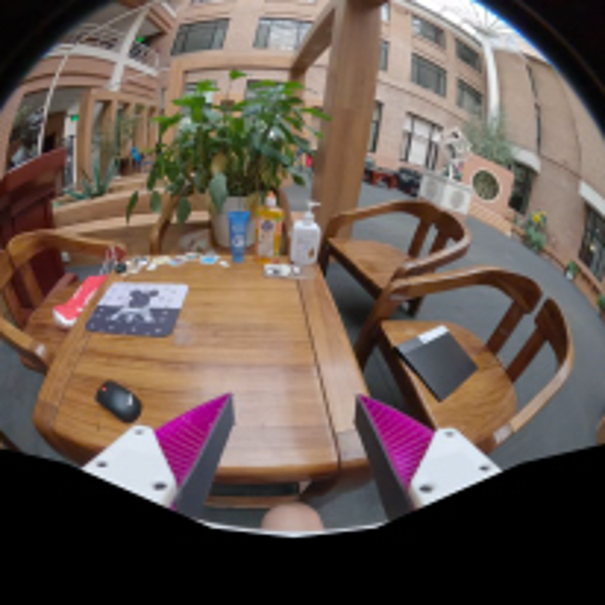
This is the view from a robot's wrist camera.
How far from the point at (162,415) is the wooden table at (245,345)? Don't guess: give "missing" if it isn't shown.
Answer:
22.1 cm.
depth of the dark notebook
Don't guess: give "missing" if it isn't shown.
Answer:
74.5 cm.
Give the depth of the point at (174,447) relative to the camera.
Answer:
8.8 cm.
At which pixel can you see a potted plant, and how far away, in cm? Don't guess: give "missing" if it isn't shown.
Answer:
(230,139), 95.1 cm
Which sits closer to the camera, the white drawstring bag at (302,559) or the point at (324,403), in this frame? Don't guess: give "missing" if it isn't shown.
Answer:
missing
